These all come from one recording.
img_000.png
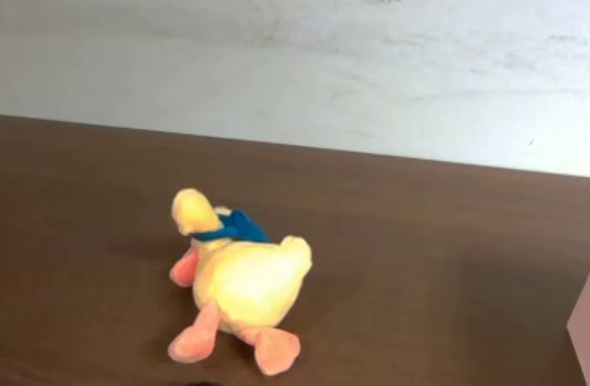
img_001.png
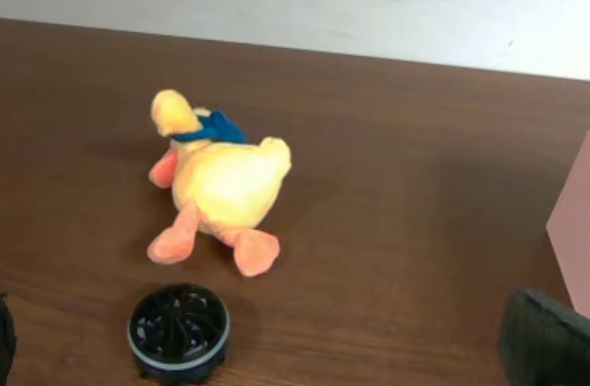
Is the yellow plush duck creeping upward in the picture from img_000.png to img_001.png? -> Yes
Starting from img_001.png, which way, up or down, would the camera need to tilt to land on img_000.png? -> Up
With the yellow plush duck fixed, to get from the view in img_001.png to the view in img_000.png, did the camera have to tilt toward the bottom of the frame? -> No
